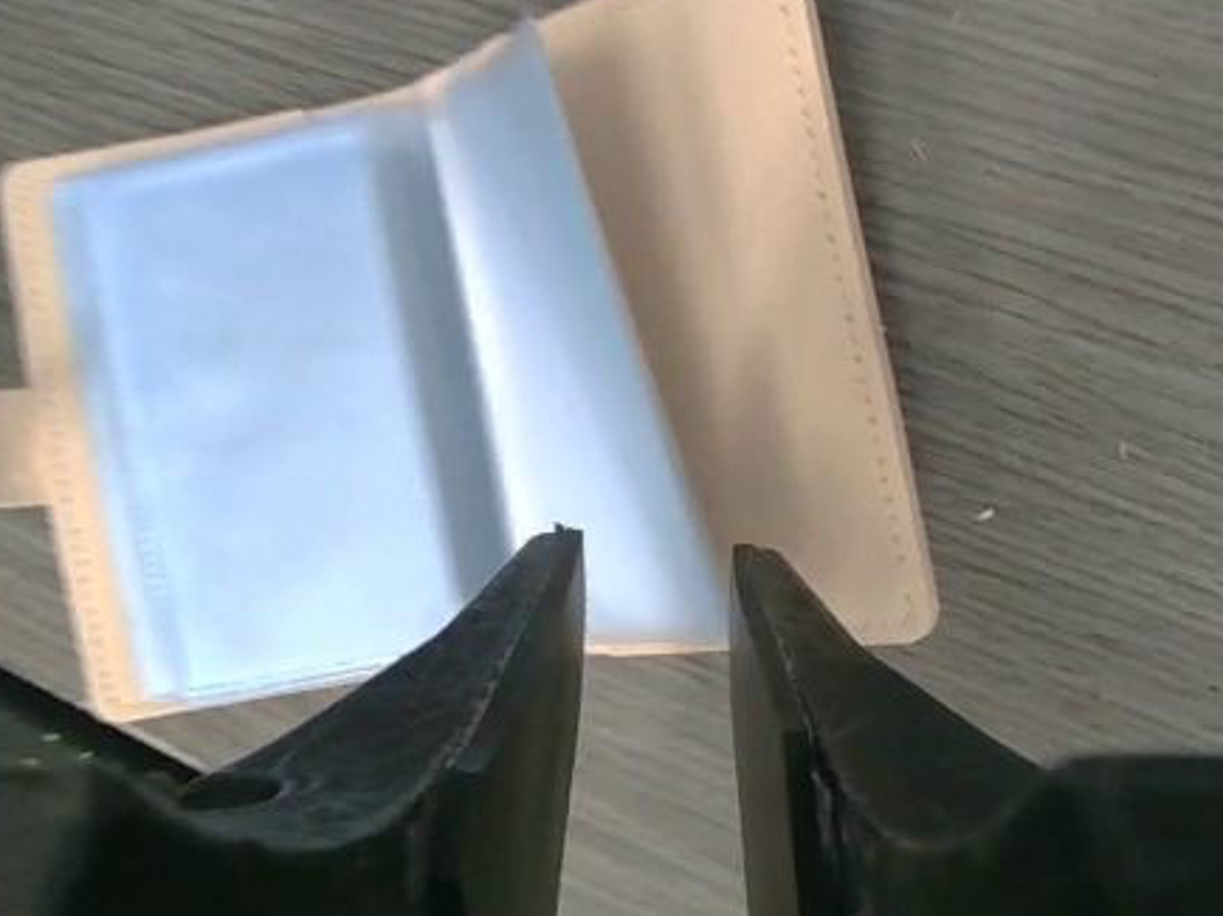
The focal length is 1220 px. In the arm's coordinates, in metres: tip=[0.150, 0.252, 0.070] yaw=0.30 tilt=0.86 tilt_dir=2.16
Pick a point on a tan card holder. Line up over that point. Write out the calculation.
Tan card holder: at (691, 66)
Spot straight below the gripper: (753, 518)
Gap right in the picture ≈ -0.010 m
Gap up in the picture ≈ 0.073 m
Picture right, in the arm's axes = (cos(yaw), sin(yaw)) = (cos(0.30), sin(0.30)) = (0.955, 0.296)
Picture up, in the arm's axes = (-sin(yaw), cos(yaw)) = (-0.296, 0.955)
Move = gap right × picture right + gap up × picture up = -0.010 × (0.955, 0.296) + 0.073 × (-0.296, 0.955) = (-0.031, 0.067) m
Target = tip + move = (0.150, 0.252) + (-0.031, 0.067) = (0.119, 0.319) m
Distance to move = √((-0.031)² + 0.067²) = 0.074 m
Lined up already (within 0.02 m)? 0.074 ≥ 0.02, so no
